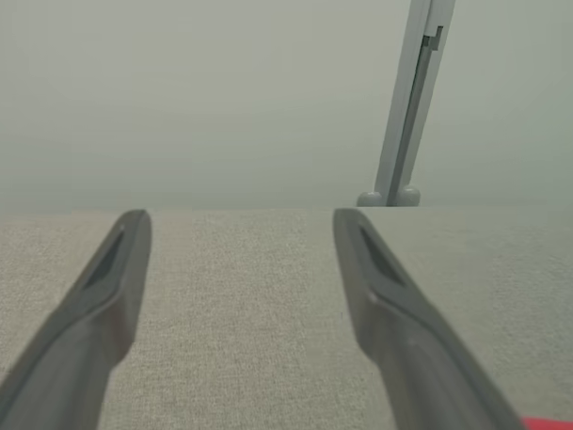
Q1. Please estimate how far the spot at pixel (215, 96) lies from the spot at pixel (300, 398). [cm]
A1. About 49.1 cm, straight-line.

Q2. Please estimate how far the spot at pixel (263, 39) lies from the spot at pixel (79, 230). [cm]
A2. About 38.2 cm, straight-line.

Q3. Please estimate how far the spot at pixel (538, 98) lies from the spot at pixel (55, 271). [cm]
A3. About 75.5 cm, straight-line.

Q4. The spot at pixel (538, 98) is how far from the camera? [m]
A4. I'd say 0.754 m.

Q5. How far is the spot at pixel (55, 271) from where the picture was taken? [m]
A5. About 0.325 m.

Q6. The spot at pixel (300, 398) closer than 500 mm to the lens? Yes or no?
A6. Yes.

